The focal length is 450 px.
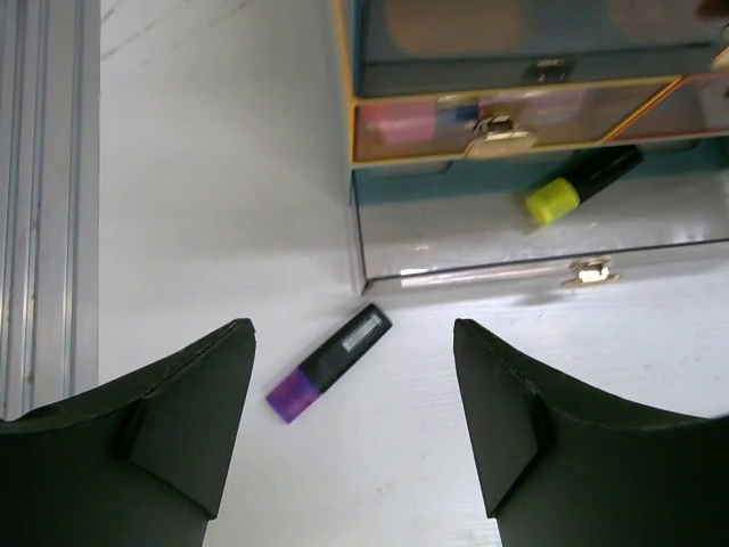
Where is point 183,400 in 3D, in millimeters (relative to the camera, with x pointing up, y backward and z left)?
(-26, -94, 39)

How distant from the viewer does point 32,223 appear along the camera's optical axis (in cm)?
35.5

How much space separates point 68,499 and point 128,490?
1.3cm

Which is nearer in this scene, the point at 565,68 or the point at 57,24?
the point at 565,68

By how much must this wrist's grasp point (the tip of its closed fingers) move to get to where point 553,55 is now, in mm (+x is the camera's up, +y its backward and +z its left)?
(112, -39, -85)

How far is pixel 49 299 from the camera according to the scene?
0.344 metres

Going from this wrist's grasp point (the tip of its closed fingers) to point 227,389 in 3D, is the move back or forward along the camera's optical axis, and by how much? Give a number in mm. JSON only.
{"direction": "back", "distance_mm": 28}

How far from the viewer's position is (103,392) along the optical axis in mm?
86

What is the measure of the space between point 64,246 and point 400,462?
309 mm

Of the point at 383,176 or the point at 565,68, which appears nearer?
the point at 565,68

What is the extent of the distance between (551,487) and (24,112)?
18.60 inches

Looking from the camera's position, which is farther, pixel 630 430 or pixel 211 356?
pixel 211 356

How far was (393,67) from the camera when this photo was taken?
0.600 ft

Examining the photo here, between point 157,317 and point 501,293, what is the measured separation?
26.4cm

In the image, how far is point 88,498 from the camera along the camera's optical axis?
6.4 centimetres

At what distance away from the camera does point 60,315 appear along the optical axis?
34.1 cm

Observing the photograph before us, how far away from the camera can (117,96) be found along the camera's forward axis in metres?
0.362

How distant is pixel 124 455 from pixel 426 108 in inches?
7.76

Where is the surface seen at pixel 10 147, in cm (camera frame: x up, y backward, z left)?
(11.0, -36.8, 29.8)

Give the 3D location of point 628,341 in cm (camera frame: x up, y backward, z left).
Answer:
(-4.8, -34.9, -20.6)

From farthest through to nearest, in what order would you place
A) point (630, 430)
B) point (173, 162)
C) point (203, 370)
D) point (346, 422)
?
point (173, 162) > point (346, 422) > point (203, 370) > point (630, 430)

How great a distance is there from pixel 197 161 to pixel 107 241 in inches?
3.64

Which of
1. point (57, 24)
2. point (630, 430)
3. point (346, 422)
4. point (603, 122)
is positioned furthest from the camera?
point (57, 24)

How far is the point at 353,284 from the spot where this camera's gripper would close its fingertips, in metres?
0.195

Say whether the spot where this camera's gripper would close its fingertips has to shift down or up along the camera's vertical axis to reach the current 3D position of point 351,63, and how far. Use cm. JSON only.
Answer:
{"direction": "up", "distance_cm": 10.5}

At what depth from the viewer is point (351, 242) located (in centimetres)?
34.9

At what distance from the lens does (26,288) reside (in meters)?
0.348
